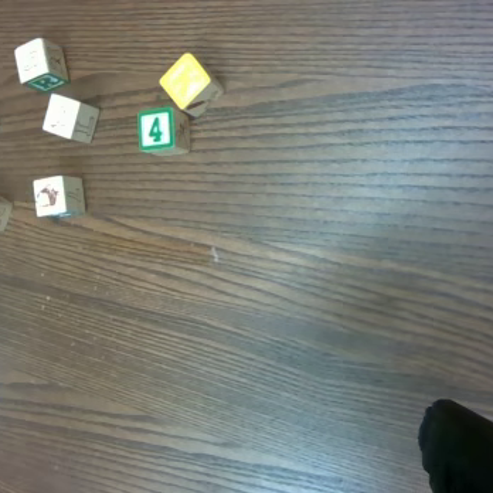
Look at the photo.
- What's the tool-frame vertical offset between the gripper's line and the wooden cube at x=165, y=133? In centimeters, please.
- Up by 1.1 cm.
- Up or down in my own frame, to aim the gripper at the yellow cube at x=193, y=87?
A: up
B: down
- A: up
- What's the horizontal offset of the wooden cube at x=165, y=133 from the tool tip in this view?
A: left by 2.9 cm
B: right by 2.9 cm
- A: left by 2.9 cm
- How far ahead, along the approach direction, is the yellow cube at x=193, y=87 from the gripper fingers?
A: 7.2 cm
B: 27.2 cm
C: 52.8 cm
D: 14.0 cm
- B: 27.2 cm
